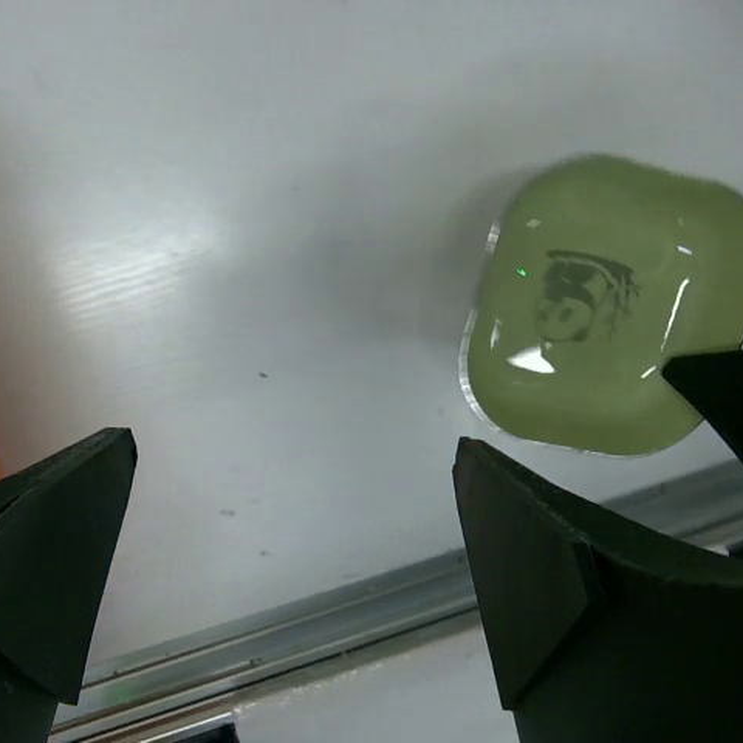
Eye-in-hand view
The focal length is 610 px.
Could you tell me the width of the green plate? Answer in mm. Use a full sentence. Width-wise, the green plate comes in at 132 millimetres.
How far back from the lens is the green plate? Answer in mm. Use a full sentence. In this image, the depth of the green plate is roughly 320 millimetres.
